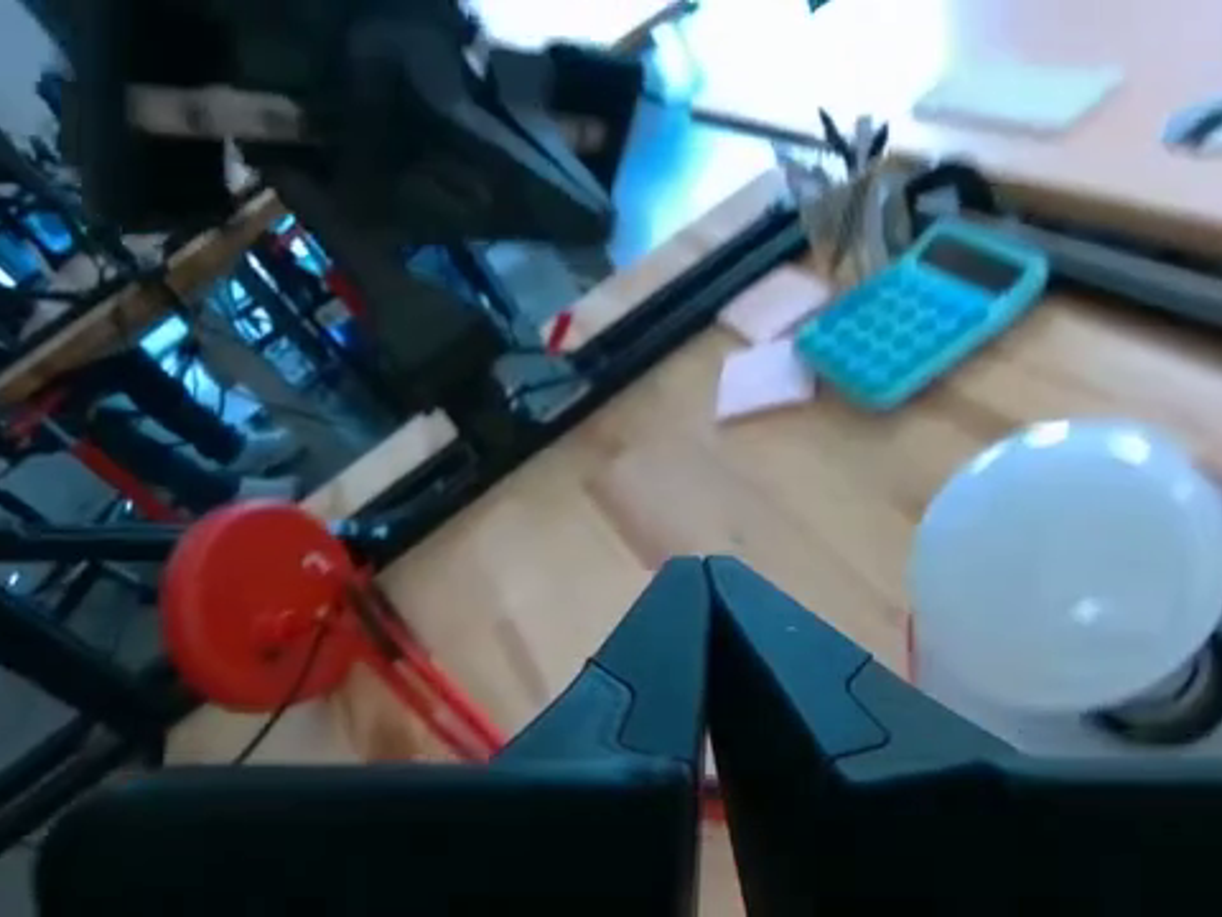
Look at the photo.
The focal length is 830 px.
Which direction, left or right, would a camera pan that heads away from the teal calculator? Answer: left
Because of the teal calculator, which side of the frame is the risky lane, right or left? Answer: right
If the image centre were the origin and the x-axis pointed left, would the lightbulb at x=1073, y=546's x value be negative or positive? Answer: negative
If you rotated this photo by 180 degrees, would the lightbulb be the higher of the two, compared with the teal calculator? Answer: yes
